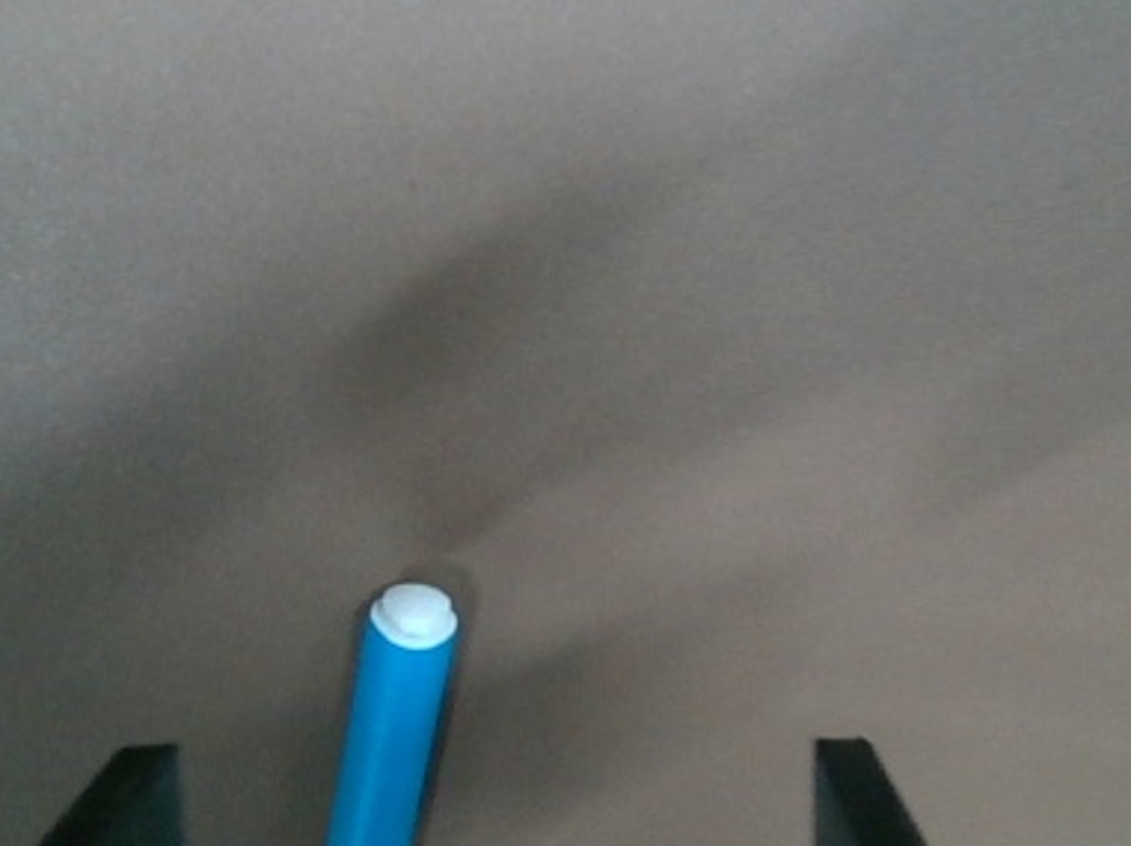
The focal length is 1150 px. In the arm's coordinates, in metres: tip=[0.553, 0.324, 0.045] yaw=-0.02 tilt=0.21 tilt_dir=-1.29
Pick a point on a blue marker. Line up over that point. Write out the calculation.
Blue marker: at (411, 627)
Going straight down, the gripper lands at: (494, 595)
Error right in the image: about -0.015 m
Error up in the image: about 0.001 m
Image right, in the arm's axes = (cos(yaw), sin(yaw)) = (cos(-0.02), sin(-0.02)) = (1.000, -0.020)
Image up, in the arm's axes = (-sin(yaw), cos(yaw)) = (0.020, 1.000)
Move = error right * image right + error up * image up = -0.015 * (1.000, -0.020) + 0.001 * (0.020, 1.000) = (-0.015, 0.001) m
New position = tip + move = (0.553, 0.324) + (-0.015, 0.001) = (0.538, 0.325) m
Length of the move = sqrt((-0.015)^2 + 0.001^2) = 0.015 m
Lined up to begin with (within 0.02 m)? 0.015 < 0.02, so yes
